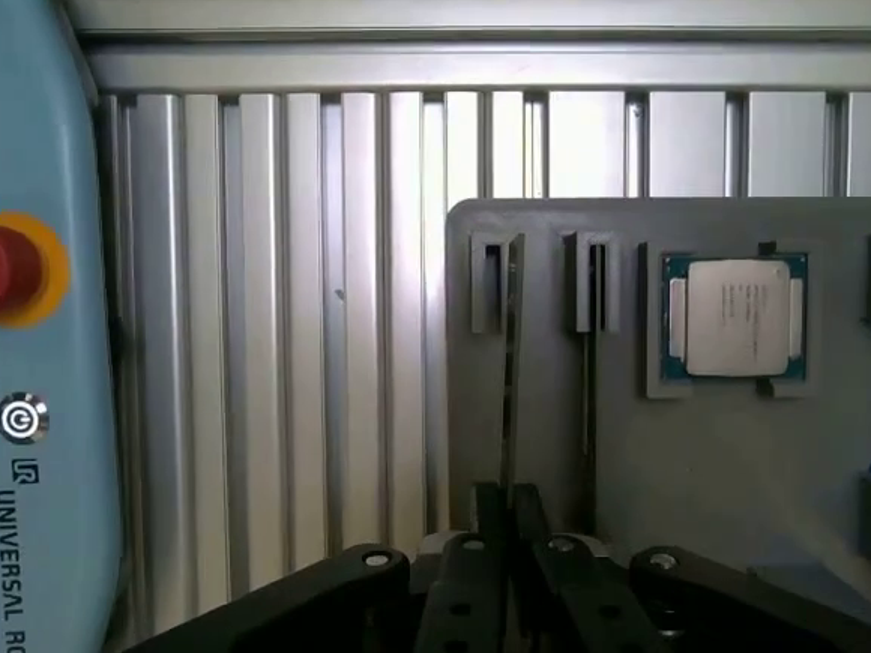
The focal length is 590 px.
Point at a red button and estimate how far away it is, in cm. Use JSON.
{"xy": [9, 260], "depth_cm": 17.4}
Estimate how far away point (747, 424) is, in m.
0.226
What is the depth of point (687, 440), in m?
0.226
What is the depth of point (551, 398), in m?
0.226
